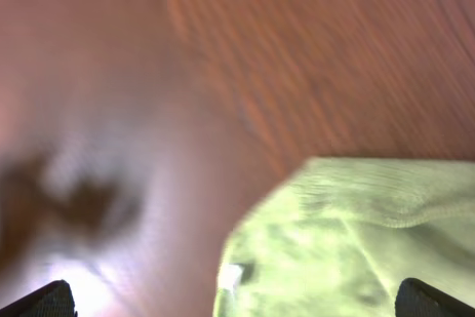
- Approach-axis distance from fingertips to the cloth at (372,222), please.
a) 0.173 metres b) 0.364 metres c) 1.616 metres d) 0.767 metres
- a) 0.173 metres
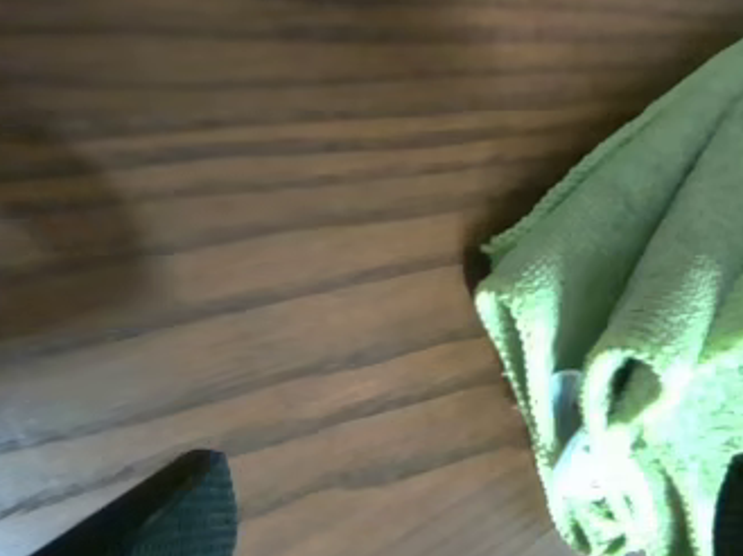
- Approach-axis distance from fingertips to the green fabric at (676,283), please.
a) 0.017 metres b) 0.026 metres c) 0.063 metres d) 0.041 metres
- c) 0.063 metres
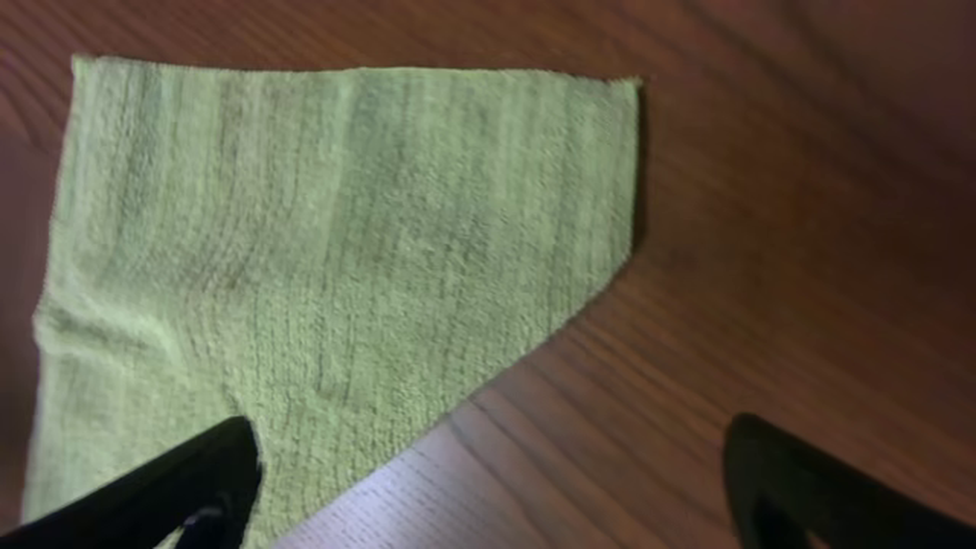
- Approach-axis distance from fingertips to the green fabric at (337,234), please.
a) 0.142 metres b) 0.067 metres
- a) 0.142 metres
